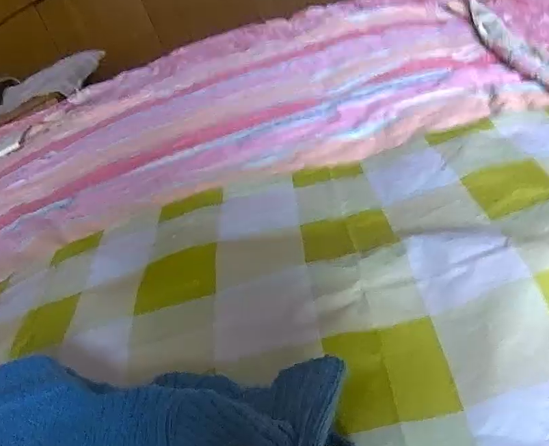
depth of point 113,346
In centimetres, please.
29 centimetres
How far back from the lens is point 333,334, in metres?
0.24 metres
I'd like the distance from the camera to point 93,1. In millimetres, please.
1886 millimetres
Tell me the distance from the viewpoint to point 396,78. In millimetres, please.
523 millimetres
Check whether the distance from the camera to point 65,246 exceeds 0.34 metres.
yes
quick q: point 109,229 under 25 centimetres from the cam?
no
